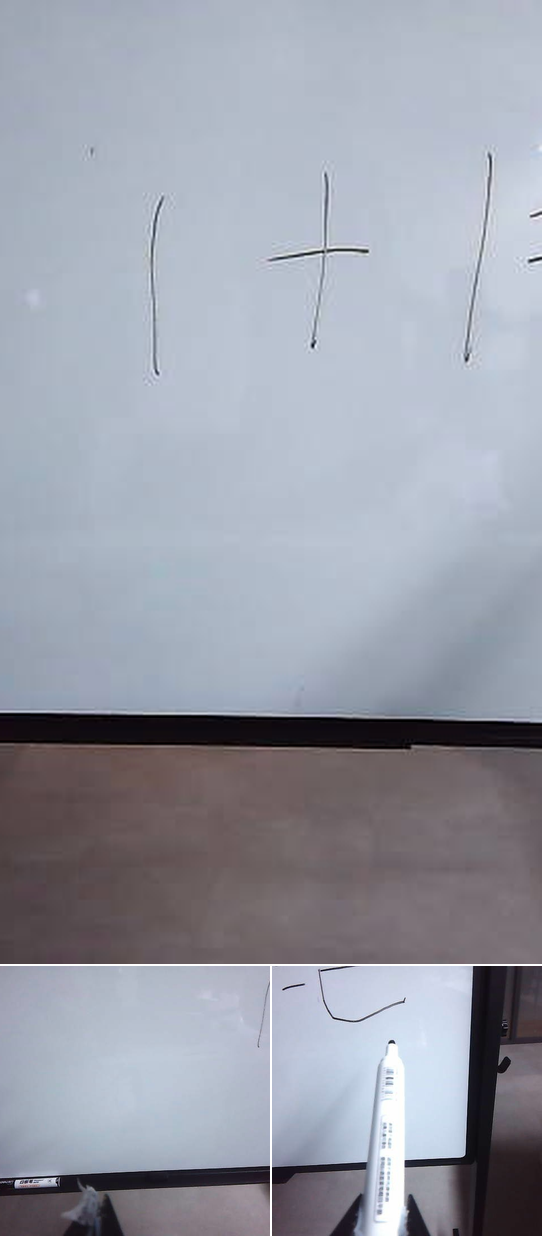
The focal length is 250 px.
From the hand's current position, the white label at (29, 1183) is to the left.
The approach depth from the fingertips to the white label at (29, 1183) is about 25 centimetres.
